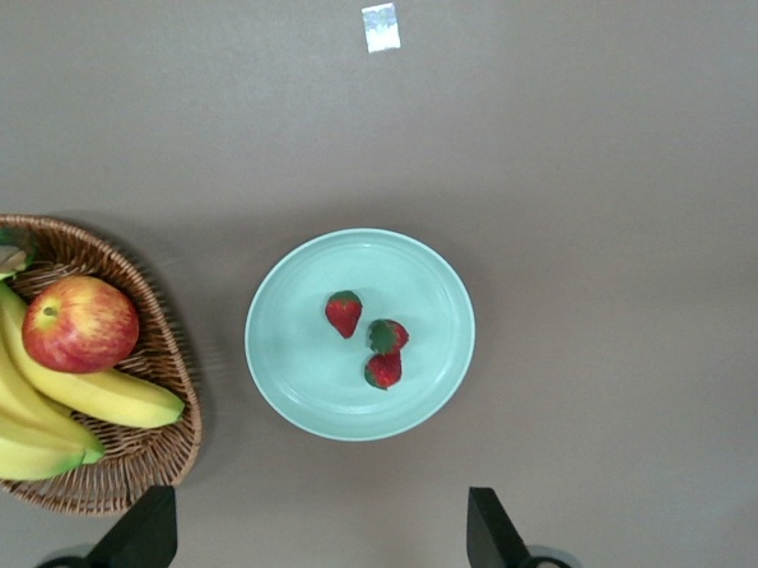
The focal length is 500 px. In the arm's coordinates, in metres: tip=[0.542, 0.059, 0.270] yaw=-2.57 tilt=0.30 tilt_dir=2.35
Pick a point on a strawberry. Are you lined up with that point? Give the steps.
Strawberry: at (343, 308)
Spot straight below the gripper: (319, 264)
Gap right in the picture ≈ 0.017 m
Gap up in the picture ≈ -0.030 m
Picture right, in the arm's axes = (cos(yaw), sin(yaw)) = (cos(-2.57), sin(-2.57)) = (-0.841, -0.541)
Picture up, in the arm's axes = (-sin(yaw), cos(yaw)) = (0.541, -0.841)
Move = gap right × picture right + gap up × picture up = 0.017 × (-0.841, -0.541) + (-0.030) × (0.541, -0.841) = (-0.031, 0.016) m
Target = tip + move = (0.542, 0.059) + (-0.031, 0.016) = (0.511, 0.075) m
Length of the move = √((-0.031)² + 0.016²) = 0.035 m
Lined up (within 0.02 m)? 0.035 ≥ 0.02, so no
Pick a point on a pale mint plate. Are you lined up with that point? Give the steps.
Pale mint plate: at (306, 368)
Spot straight below the gripper: (319, 264)
Gap right in the picture ≈ -0.017 m
Gap up in the picture ≈ -0.097 m
Picture right, in the arm's axes = (cos(yaw), sin(yaw)) = (cos(-2.57), sin(-2.57)) = (-0.841, -0.541)
Picture up, in the arm's axes = (-sin(yaw), cos(yaw)) = (0.541, -0.841)
Move = gap right × picture right + gap up × picture up = -0.017 × (-0.841, -0.541) + (-0.097) × (0.541, -0.841) = (-0.038, 0.091) m
Target = tip + move = (0.542, 0.059) + (-0.038, 0.091) = (0.504, 0.150) m
Length of the move = √((-0.038)² + 0.091²) = 0.099 m
Lined up (within 0.02 m)? 0.099 ≥ 0.02, so no
